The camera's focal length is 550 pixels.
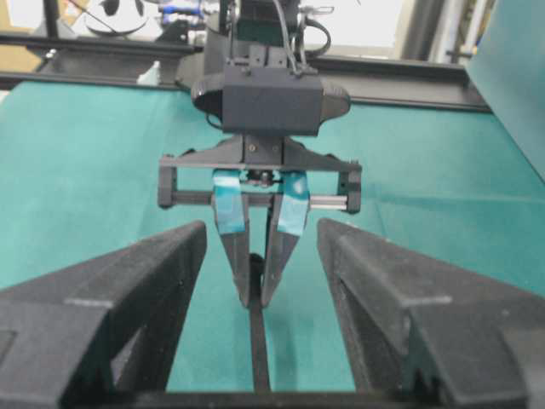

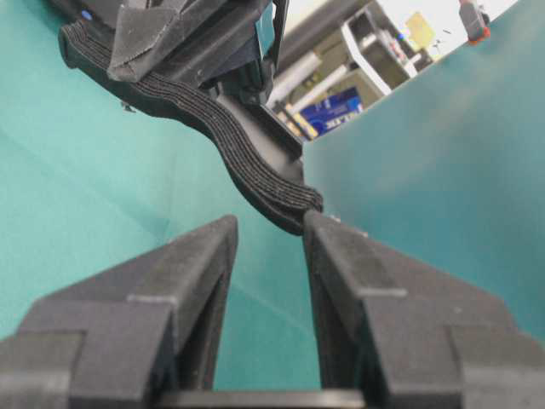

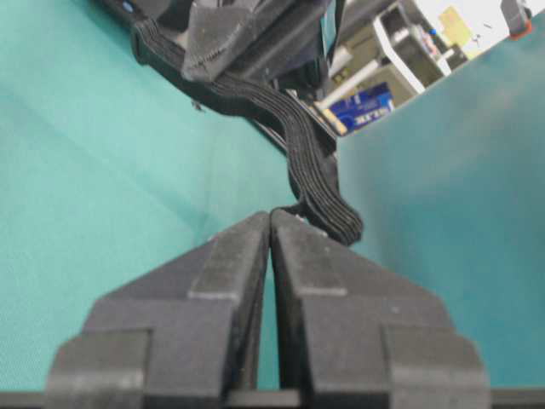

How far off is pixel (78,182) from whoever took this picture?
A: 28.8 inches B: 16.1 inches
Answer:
B
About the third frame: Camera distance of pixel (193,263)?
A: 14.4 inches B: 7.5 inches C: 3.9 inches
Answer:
C
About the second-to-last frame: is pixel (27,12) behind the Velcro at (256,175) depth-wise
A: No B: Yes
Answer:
B
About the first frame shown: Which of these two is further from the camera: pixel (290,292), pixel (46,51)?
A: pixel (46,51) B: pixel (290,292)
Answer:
A
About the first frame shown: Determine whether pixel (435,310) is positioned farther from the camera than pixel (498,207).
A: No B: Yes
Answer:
A
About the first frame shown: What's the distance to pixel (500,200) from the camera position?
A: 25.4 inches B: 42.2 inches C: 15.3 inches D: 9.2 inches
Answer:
A
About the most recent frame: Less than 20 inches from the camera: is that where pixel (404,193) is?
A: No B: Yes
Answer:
A
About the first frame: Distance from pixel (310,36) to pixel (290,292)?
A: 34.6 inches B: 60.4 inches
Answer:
A
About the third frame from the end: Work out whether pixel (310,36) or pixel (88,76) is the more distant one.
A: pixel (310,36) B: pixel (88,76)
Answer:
A
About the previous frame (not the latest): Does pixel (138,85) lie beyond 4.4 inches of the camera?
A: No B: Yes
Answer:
B
